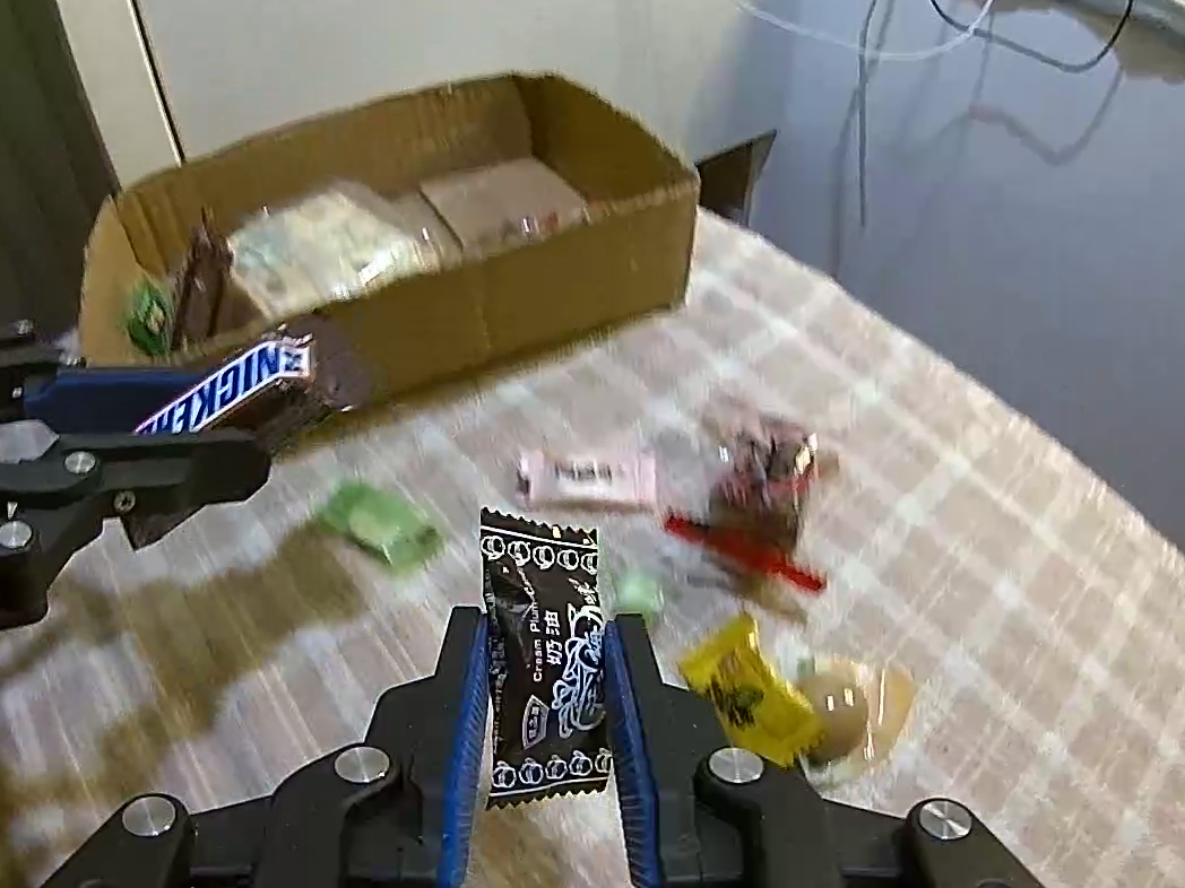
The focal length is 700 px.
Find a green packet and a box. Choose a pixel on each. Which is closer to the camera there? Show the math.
Green packet: at (382, 523), depth ≈ 23.8 cm
Box: at (535, 297), depth ≈ 27.0 cm
Compare the depths: 23.8 < 27.0
Answer: green packet
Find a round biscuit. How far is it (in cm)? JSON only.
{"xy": [840, 698], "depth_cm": 18.3}
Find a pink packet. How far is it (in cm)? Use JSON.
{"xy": [591, 484], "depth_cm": 24.9}
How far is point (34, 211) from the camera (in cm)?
38.2
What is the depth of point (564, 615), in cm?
12.2
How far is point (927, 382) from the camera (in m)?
0.277
